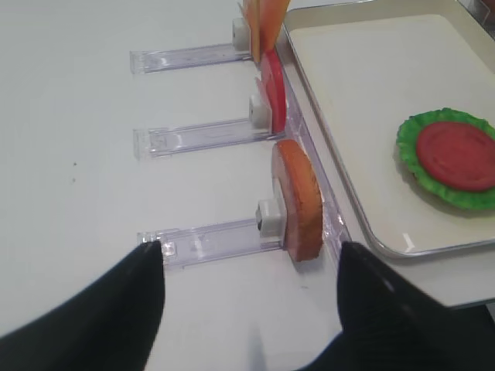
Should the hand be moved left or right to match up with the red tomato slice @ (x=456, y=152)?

right

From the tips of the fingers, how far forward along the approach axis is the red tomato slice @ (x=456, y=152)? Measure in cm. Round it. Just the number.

24

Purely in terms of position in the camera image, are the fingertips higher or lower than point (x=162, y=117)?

lower

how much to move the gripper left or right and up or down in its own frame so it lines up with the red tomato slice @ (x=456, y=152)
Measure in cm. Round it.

20 right; 5 down

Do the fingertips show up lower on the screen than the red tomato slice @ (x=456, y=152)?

yes

